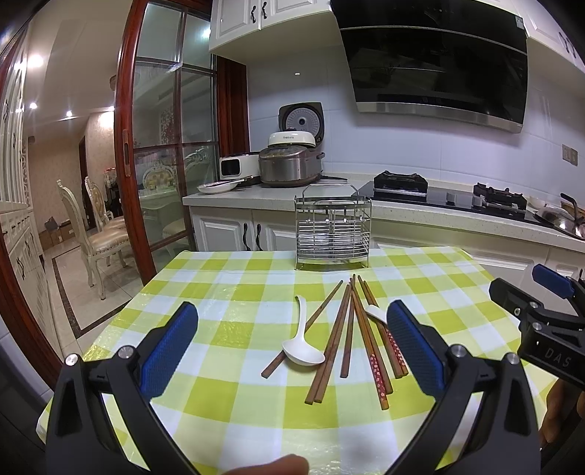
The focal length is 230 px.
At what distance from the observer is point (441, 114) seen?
2.627 feet

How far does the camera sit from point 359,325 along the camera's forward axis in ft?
1.03

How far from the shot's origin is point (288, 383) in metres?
0.23

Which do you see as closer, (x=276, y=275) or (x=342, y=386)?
(x=342, y=386)

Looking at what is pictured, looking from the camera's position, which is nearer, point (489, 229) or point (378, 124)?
point (489, 229)

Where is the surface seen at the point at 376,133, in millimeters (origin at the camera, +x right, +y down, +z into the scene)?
(440, -544, 1052)

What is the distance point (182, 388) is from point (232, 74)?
5.428ft

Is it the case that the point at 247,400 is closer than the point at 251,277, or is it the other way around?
the point at 247,400

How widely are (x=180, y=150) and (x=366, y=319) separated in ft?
4.02

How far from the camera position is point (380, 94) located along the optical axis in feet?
2.81

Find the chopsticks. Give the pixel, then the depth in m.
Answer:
(349,337), 0.292 m

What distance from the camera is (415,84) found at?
0.74 metres

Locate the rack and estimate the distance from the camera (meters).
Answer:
(332,233), 0.455 meters

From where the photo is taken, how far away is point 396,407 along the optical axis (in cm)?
17.6

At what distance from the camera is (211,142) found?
4.253ft

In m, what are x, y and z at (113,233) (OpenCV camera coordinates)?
(-1.766, -0.040, 1.749)

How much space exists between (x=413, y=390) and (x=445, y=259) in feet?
1.34

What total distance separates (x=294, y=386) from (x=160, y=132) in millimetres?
1222

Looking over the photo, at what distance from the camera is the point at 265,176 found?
3.298ft
